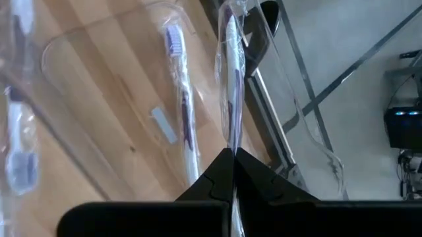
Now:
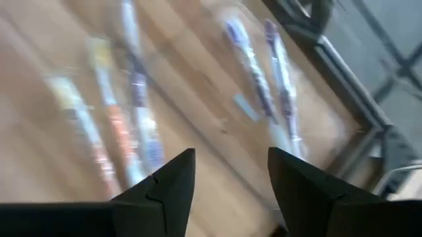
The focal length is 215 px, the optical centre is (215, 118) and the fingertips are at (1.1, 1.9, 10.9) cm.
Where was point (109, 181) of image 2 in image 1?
out of view
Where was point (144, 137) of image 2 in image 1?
[13, 144]
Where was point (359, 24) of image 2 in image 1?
[288, 62]
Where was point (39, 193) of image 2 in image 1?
out of view
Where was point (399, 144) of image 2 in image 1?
[297, 181]
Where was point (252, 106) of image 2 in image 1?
[171, 125]
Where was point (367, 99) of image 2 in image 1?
[282, 139]
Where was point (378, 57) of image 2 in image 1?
[293, 97]
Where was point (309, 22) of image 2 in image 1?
[247, 50]
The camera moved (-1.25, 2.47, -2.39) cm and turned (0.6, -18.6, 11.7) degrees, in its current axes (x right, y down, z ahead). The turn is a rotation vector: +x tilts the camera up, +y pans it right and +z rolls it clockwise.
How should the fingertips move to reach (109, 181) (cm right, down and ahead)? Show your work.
Same point in image 1: out of view, so can't triangulate
Depth by eye ≈ 20.2 cm
Right of the camera ≈ -10.1 cm
Down from the camera ≈ 6.0 cm
From the fingertips = (right, down, depth) − fingertips = (-10.1, 6.0, 20.2) − (1.1, 1.9, 10.9) = (-11.2, 4.1, 9.3) cm
Between the fingers? no
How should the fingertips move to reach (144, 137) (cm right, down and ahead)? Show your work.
Same point in image 1: (13, 144)
Lens distortion: small
With the camera's turn undone = (13, 144) rotated by (-0.6, 18.6, -11.7) degrees = (123, 167)
Disparity in y = 167 − 137 = 30 px
Pixels from centre = 167 − 118 = 49 px
Depth = (focal length × move down − pixels from centre × move ahead) ÷ disparity = (215 × 2.47 − 49 × (-2.39)) ÷ 30 = (531.05 − (-117.11)) ÷ 30 = 648.16 ÷ 30 = 21.6 cm
Right of the camera = (x − centre x) × depth ÷ focal length = (144 − 215) × 21.6 ÷ 215 = -7.1 cm
Down from the camera = (y − centre y) × depth ÷ focal length = (137 − 118) × 21.6 ÷ 215 = 1.9 cm
From the fingertips = (right, down, depth) − fingertips = (-7.1, 1.9, 21.6) − (1.1, 1.9, 10.9) = (-8.2, 0.0, 10.7) cm
Between the fingers? no
